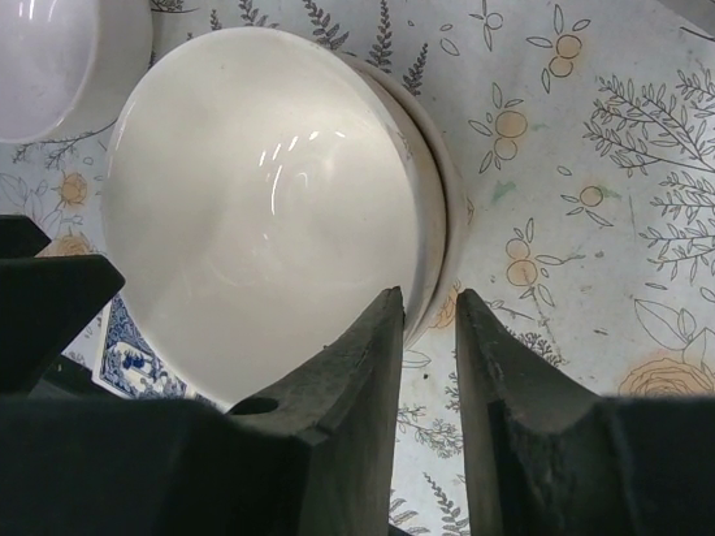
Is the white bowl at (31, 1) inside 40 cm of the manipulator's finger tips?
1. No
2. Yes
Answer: 2.
